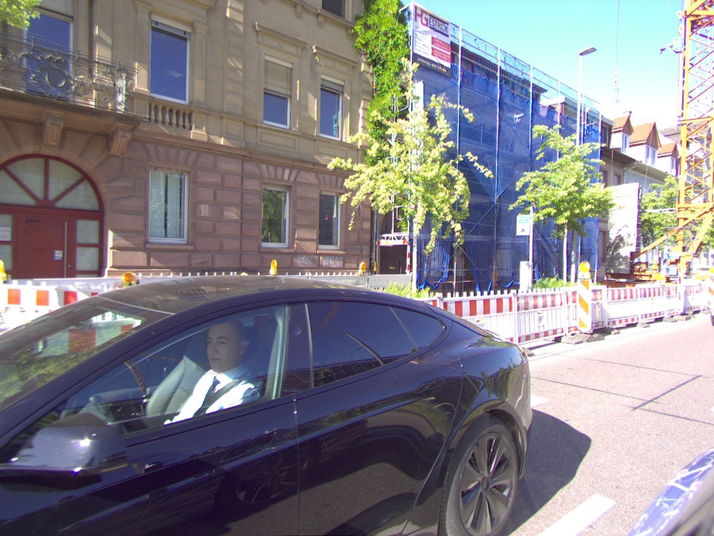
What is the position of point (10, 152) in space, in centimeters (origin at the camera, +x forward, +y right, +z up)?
(890, -736, 236)

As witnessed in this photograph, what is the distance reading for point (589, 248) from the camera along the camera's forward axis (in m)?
23.9

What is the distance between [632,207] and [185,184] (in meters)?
19.3

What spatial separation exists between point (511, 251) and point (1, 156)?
67.1ft

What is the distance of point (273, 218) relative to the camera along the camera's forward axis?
19.7m

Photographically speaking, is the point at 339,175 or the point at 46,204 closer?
the point at 46,204

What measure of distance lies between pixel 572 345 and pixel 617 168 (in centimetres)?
2615

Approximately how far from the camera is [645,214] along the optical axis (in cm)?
2243

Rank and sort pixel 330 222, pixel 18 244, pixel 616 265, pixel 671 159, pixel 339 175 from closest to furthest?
pixel 18 244 → pixel 339 175 → pixel 330 222 → pixel 616 265 → pixel 671 159

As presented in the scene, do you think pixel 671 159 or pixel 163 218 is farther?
pixel 671 159

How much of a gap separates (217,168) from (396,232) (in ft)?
21.1

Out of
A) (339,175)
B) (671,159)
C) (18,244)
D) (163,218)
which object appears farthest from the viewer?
(671,159)

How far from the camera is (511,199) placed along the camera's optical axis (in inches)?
747

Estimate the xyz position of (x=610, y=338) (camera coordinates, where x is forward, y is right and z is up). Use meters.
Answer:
(9.85, 5.37, -1.44)

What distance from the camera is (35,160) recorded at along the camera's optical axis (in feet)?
32.1

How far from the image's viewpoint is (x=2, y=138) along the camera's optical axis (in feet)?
28.8

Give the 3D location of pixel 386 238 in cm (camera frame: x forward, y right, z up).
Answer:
(1666, 107, 108)

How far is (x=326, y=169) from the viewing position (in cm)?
1449

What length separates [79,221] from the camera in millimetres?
10421

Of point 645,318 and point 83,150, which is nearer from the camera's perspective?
point 83,150

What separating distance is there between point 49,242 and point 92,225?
3.29 feet

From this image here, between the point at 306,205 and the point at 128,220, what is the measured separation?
5.36 meters

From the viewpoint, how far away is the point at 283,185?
1367 cm
